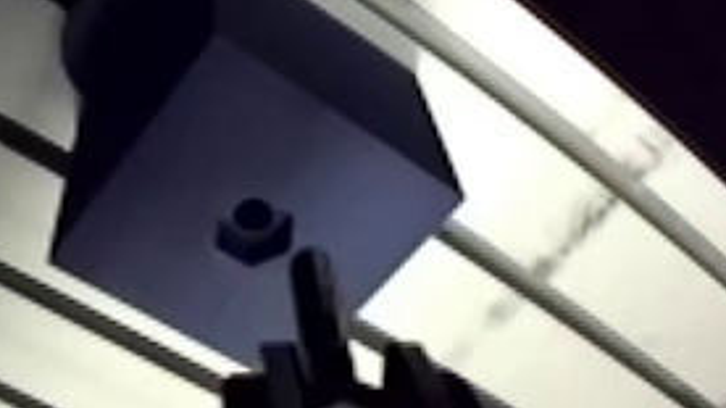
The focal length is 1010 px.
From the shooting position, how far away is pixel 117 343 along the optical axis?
0.35 meters

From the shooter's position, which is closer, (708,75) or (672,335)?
(672,335)

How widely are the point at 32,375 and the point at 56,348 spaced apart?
0.053 feet

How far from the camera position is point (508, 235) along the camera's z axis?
1.121ft

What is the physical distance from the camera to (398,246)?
25.2 cm

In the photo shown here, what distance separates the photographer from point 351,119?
232mm

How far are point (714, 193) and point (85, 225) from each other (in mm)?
219

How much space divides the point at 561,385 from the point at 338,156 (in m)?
0.19

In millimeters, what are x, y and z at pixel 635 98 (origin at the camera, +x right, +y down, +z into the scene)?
(90, -35, 323)

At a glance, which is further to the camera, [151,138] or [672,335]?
[672,335]

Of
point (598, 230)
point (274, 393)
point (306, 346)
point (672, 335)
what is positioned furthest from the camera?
point (672, 335)

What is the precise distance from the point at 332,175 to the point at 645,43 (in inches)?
47.91

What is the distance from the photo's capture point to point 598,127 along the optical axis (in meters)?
0.32

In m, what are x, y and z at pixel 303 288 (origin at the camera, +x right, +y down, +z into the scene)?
(-0.012, 0.017, 0.199)

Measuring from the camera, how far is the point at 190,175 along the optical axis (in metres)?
0.23

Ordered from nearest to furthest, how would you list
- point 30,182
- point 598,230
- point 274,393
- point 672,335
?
point 274,393 → point 30,182 → point 598,230 → point 672,335

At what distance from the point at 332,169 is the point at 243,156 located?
21mm

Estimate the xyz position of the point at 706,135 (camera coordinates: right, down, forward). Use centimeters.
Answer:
(52.4, -10.8, 146.9)

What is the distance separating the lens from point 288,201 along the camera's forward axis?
0.24m

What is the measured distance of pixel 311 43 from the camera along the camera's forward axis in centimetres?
25.7

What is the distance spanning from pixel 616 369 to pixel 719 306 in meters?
0.05

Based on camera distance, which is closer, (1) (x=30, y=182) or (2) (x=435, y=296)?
(1) (x=30, y=182)

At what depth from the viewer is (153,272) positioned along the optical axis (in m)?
0.25
